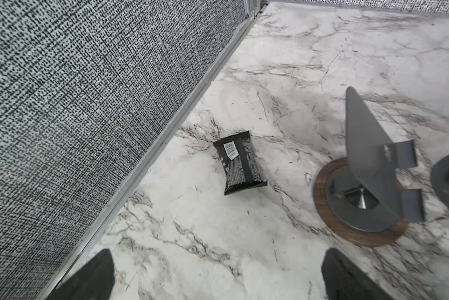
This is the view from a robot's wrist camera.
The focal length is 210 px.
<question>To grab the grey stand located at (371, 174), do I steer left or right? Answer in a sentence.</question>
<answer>Compared with the jaws, the grey stand located at (371, 174) is off to the right.</answer>
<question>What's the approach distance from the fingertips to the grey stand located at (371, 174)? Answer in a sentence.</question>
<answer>Along the tool axis, the grey stand located at (371, 174) sits beyond the tool tip by 63 millimeters.</answer>
